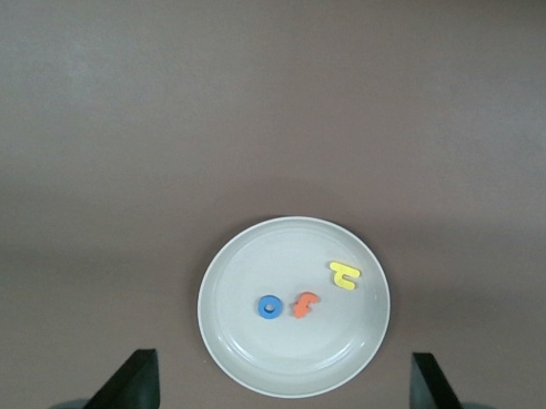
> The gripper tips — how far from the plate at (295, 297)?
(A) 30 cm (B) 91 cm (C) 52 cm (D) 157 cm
(A)
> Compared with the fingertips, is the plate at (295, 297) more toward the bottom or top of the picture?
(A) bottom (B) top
(B)
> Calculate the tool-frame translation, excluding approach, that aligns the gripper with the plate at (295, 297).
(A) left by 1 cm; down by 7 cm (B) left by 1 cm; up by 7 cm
(A)
